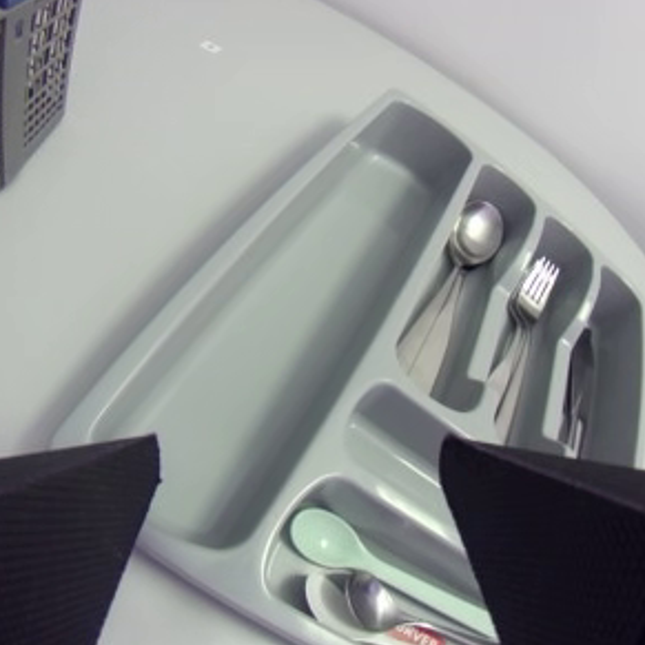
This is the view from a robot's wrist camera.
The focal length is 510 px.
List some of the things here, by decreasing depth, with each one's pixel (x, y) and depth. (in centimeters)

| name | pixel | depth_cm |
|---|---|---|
| metal fork | [530, 298] | 36.9 |
| metal spoon | [477, 233] | 36.4 |
| metal spoon | [320, 535] | 21.2 |

